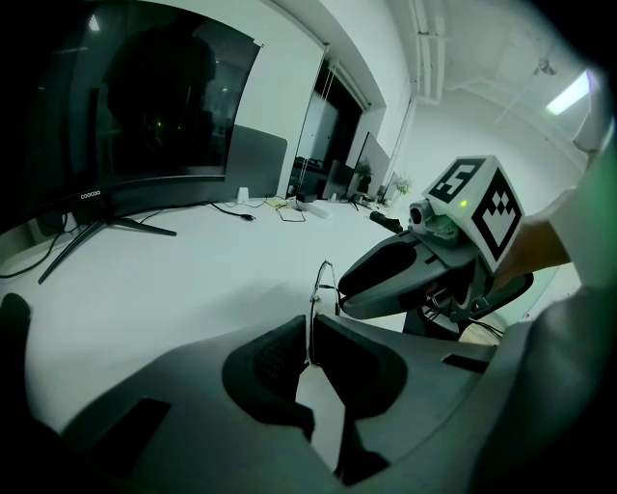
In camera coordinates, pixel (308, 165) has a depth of 1.156m.
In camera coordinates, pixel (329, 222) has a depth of 0.586m.
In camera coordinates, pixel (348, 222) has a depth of 0.672m.
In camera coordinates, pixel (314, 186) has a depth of 1.379m.
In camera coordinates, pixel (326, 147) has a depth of 1.313m.
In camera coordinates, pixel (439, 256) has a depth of 0.105m.
